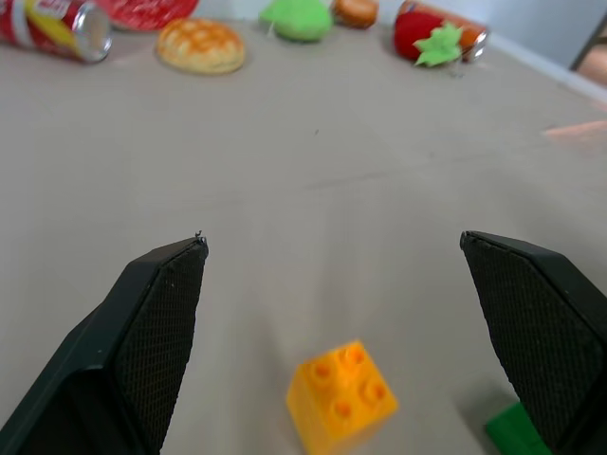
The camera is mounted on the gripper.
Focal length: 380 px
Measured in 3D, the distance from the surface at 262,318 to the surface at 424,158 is 9.4 inches.
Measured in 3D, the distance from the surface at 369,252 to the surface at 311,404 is 5.1 inches.
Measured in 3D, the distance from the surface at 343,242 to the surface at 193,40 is 11.9 inches.
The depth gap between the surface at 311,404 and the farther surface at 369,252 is 4.3 inches.
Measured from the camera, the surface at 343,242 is 10.3 inches away.
